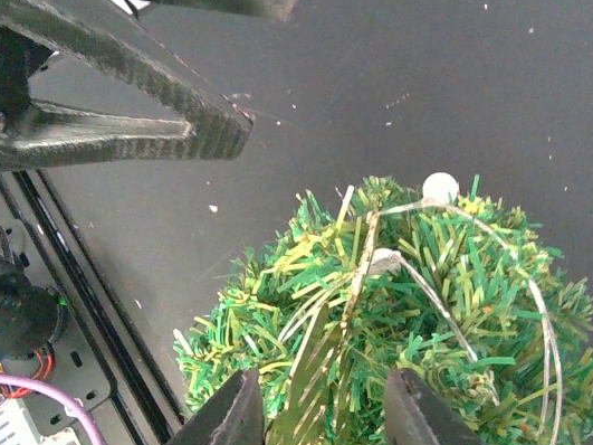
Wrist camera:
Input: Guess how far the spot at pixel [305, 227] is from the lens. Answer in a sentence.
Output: The picture puts the spot at pixel [305, 227] at a depth of 155mm.
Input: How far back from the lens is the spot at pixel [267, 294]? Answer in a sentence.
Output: The camera is separated from the spot at pixel [267, 294] by 177mm.
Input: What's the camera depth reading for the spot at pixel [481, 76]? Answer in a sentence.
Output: The distance from the camera to the spot at pixel [481, 76] comes out to 471mm.
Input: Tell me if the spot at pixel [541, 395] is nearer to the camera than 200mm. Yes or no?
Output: yes
